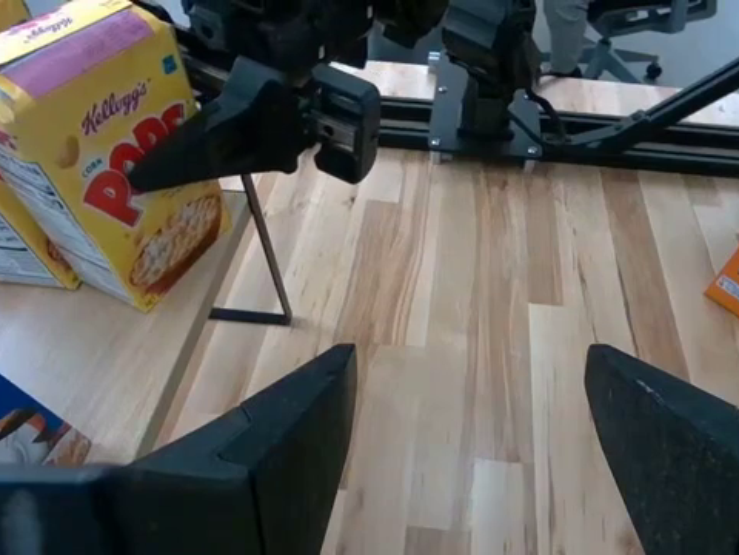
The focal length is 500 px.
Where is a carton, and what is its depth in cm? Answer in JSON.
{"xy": [68, 93], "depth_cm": 17.7}
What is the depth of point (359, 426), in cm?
37.5
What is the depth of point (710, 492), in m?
0.066
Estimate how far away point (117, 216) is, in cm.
21.5
